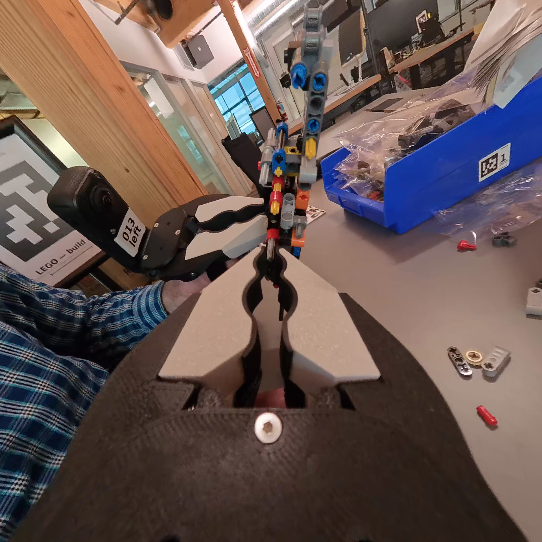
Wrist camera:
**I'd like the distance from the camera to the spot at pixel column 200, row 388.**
roughly 62 millimetres

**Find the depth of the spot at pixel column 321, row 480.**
roughly 42 millimetres

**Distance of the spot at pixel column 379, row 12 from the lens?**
roughly 4254 millimetres

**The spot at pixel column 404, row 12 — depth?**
roughly 4186 millimetres

